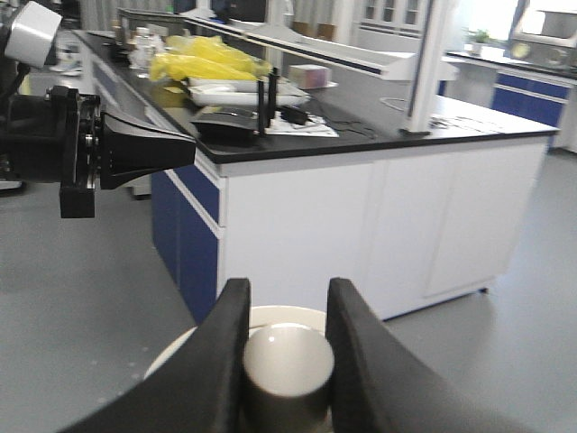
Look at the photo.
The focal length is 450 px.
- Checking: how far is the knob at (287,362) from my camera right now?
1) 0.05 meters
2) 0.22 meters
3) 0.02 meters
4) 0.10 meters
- 4) 0.10 meters
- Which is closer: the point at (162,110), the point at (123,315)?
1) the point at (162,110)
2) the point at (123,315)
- 1) the point at (162,110)
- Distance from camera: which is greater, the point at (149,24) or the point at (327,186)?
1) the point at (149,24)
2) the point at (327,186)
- 1) the point at (149,24)
